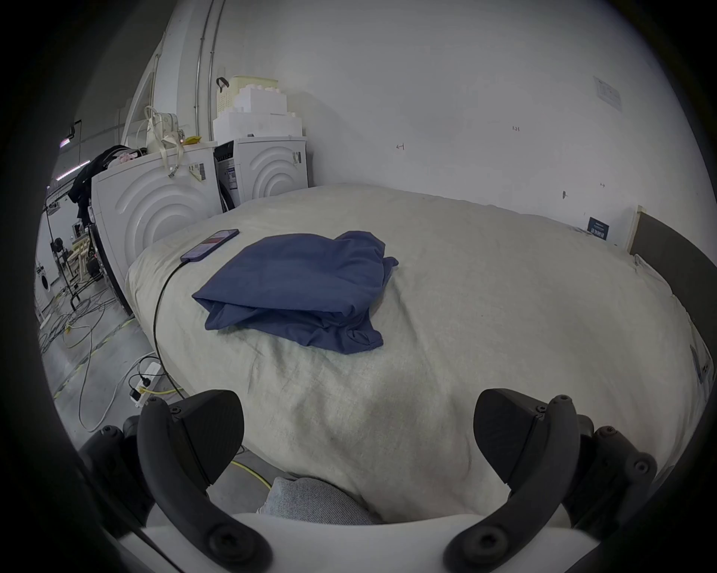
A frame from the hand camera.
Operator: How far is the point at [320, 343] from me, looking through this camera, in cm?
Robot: ~19.6 cm
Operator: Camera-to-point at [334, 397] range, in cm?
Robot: ~15.8 cm
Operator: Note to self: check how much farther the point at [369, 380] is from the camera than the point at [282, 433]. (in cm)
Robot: ~4.0 cm
